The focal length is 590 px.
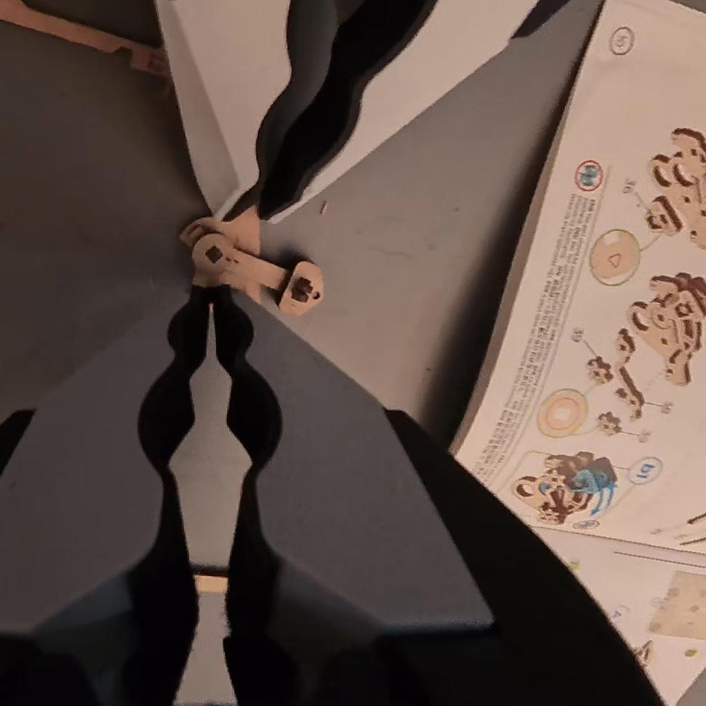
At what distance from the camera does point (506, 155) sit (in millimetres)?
170

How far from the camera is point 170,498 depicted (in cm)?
7.6

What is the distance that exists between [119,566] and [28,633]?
12mm

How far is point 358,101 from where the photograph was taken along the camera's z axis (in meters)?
0.11

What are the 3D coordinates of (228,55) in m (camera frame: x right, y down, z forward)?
(-0.021, -0.049, 0.094)

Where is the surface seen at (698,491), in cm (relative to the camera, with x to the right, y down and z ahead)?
(10.0, 4.3, 21.3)

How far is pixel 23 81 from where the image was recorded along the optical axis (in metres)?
0.12

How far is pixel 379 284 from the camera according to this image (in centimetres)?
17.0

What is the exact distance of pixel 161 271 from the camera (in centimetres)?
14.8

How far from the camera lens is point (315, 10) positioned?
0.457 feet

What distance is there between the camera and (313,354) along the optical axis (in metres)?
0.11

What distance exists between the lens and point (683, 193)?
0.18 metres

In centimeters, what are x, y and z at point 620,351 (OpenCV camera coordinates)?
(7.0, -0.1, 18.7)
